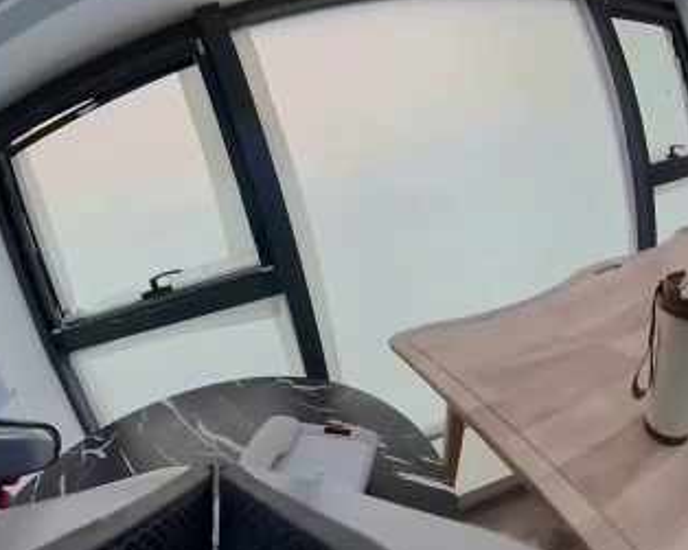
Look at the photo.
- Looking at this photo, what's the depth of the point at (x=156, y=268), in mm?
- Its depth is about 1002 mm.
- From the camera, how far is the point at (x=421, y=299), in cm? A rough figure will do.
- Its depth is about 124 cm.
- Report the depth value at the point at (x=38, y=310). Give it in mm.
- Maybe 813 mm.
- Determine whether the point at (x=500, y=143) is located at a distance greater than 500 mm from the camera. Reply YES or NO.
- YES
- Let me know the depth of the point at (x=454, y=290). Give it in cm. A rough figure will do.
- Approximately 127 cm.
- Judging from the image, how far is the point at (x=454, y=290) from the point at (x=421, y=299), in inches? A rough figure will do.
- My estimate is 5 in.
